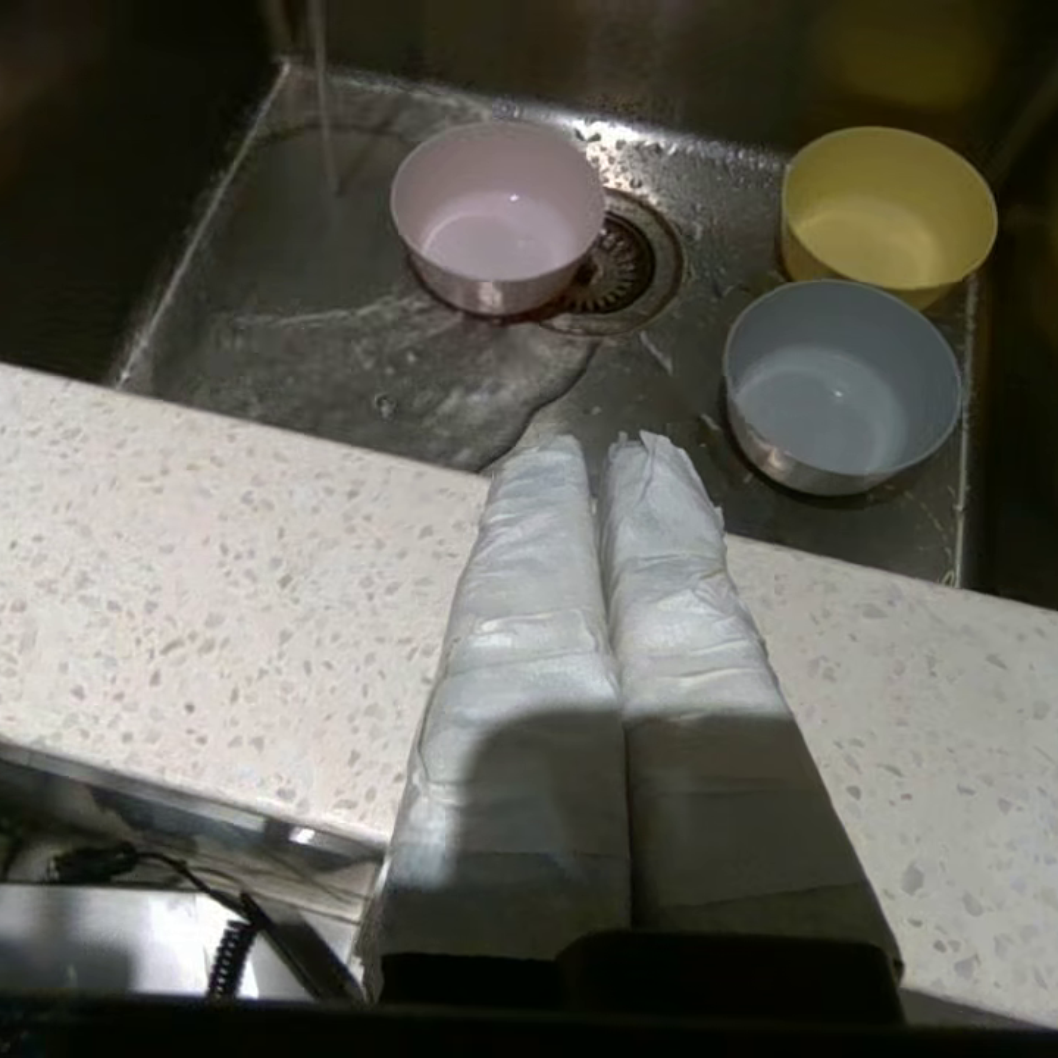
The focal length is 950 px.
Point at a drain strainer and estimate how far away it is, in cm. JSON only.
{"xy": [626, 281], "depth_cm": 57.7}
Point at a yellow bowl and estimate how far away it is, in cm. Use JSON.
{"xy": [886, 203], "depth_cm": 57.1}
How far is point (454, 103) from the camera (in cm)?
63.6
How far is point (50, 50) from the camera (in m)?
0.439
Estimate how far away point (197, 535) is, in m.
0.254
